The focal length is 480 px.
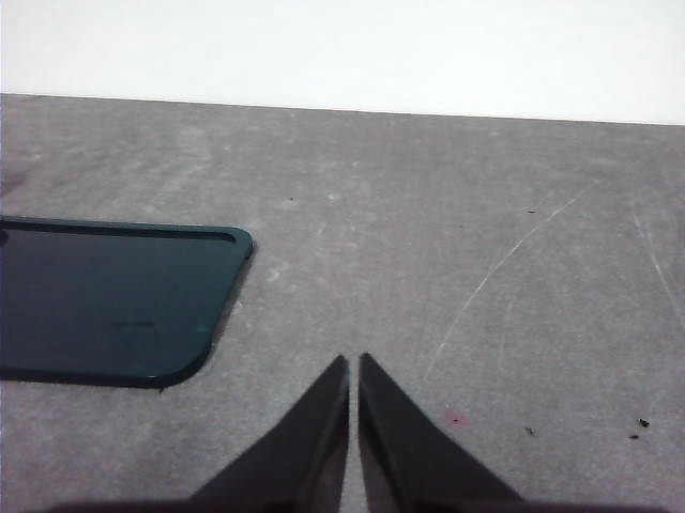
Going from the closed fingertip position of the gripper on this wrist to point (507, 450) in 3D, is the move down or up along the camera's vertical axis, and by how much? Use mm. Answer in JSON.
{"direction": "down", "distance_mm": 65}

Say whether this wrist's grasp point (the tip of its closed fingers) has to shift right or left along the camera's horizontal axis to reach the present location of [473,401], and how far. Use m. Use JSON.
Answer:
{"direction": "right", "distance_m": 0.065}

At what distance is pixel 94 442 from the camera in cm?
23.3

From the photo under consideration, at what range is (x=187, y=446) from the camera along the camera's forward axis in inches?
9.18

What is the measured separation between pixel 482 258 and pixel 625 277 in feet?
0.343

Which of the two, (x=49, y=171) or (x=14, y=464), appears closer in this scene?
(x=14, y=464)

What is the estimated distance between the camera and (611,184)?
0.504 meters

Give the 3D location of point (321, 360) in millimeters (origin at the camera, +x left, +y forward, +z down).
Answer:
(17, 282, 62)

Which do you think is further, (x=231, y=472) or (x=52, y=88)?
(x=52, y=88)

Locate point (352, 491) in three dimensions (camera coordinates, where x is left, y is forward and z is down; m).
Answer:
(-0.001, 0.217, 0.106)

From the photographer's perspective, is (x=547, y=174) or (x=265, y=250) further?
(x=547, y=174)

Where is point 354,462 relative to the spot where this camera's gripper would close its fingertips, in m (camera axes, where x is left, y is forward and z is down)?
(-0.001, 0.105, 0.068)

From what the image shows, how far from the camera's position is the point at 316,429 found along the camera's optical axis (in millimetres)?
85

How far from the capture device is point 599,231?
1.376ft

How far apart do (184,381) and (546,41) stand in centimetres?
60.0

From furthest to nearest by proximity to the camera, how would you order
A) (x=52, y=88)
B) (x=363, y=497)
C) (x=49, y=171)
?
(x=52, y=88) → (x=49, y=171) → (x=363, y=497)

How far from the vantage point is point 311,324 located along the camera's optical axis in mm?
309

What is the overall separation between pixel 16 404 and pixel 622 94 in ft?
2.379

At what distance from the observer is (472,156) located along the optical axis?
56.1cm

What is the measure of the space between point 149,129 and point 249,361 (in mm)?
441

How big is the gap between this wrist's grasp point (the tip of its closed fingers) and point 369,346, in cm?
17.2

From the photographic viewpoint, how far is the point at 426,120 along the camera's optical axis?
670 mm

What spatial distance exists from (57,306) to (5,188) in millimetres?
225

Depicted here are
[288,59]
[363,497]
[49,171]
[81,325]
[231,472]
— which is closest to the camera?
[231,472]

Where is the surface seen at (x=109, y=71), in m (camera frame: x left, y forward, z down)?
(0.346, 0.695, -0.264)

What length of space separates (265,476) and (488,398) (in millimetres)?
214

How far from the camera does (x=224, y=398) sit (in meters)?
0.258
